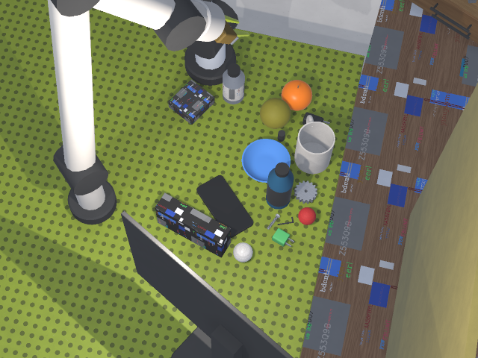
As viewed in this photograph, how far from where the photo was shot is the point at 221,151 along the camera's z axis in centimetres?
201.9

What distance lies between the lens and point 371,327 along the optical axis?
2.748m

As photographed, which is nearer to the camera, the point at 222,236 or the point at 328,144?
the point at 222,236

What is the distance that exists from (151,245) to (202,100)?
62.2cm

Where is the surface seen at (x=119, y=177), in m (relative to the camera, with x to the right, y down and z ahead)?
(-0.273, -0.004, 1.987)

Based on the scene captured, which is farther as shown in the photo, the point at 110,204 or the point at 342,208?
the point at 342,208

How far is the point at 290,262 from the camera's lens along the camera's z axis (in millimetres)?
1907

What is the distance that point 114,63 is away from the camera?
2116 mm

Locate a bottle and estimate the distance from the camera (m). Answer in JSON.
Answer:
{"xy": [279, 186], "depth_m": 1.857}

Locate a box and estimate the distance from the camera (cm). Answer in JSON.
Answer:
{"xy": [191, 101], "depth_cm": 204.2}

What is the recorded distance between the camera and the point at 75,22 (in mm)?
1333

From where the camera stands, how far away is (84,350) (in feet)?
5.964

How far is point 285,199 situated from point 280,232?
73mm

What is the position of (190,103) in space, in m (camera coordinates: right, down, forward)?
(-0.115, -0.178, 2.040)

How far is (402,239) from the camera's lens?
9.431 ft

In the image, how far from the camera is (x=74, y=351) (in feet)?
5.961

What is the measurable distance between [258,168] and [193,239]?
0.233m

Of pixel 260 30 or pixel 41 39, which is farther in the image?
pixel 260 30

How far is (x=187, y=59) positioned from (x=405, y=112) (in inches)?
48.31
